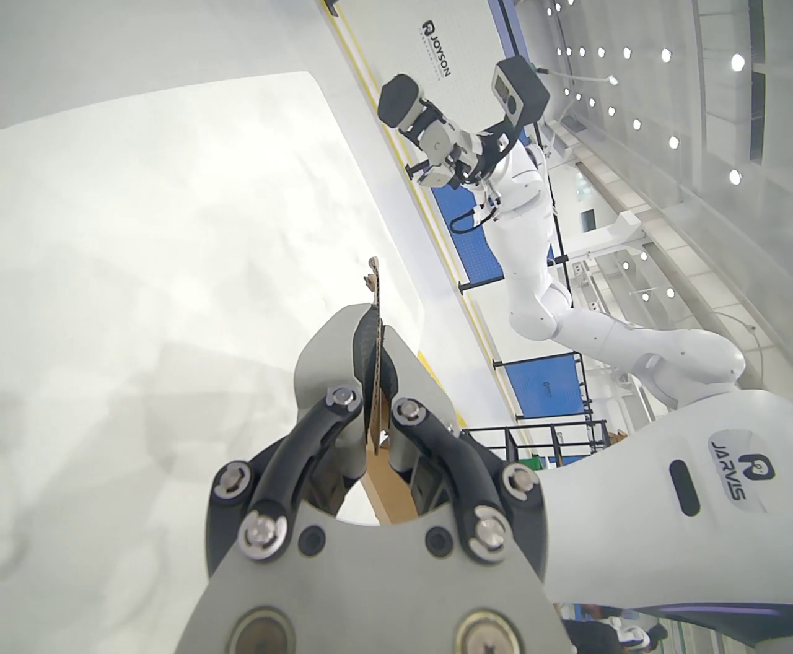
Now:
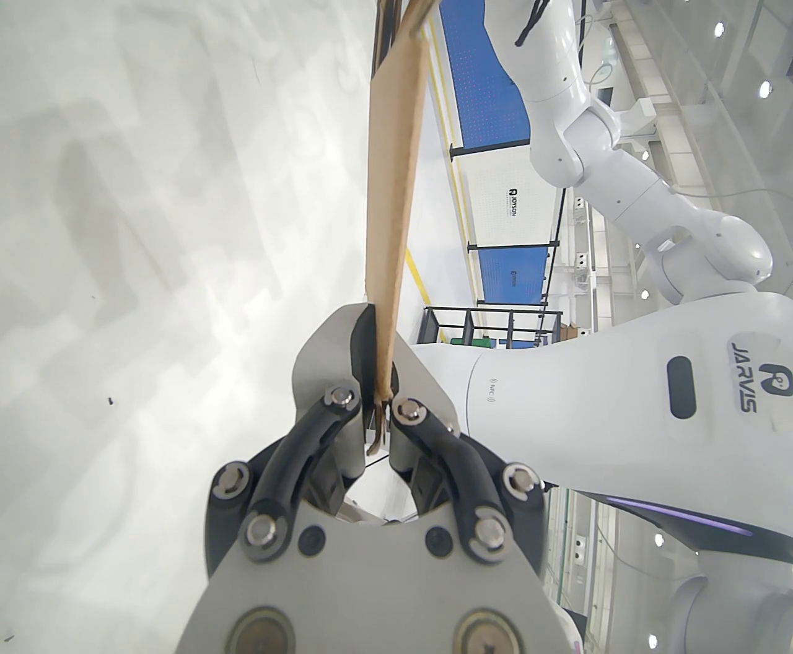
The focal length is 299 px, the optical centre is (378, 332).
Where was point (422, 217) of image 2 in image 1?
[444, 344]
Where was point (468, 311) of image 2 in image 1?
[507, 429]
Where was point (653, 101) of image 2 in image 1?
[634, 211]
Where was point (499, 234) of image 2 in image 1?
[521, 350]
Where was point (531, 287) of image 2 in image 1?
[569, 395]
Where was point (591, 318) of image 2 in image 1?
[647, 418]
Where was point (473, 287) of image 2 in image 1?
[508, 402]
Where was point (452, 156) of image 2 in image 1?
[462, 290]
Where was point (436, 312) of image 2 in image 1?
[474, 434]
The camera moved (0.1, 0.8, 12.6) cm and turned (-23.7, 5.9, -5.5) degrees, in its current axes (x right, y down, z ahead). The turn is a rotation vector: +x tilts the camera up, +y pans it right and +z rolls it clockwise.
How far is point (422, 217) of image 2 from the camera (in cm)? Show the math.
In image 1: (444, 344)
Lens distortion: small
Corrected for the turn = (444, 344) rotated by (23.7, -5.9, 5.5) degrees = (420, 221)
Disparity in y = 221 - 217 = 4 px, too small to triangulate
Depth by eye ≈ 242.7 cm
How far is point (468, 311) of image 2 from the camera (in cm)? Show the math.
In image 1: (507, 429)
Lens distortion: small
Corrected for the turn = (507, 429) rotated by (23.7, -5.9, 5.5) degrees = (463, 310)
Disparity in x = 463 - 468 = -5 px, too small to triangulate
Depth by eye ≈ 245.3 cm
